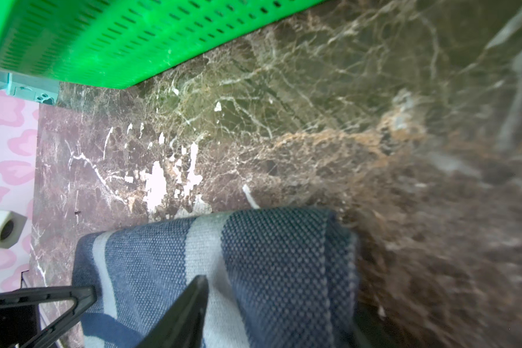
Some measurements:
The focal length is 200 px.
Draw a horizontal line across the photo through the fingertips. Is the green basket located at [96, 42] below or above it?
The green basket located at [96, 42] appears above the fingertips in the photo.
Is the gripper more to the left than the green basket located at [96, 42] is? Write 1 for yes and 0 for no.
0
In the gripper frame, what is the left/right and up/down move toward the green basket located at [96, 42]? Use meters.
Move the gripper 0.096 m to the left and 0.101 m up.
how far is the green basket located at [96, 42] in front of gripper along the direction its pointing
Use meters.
0.067 m or so.
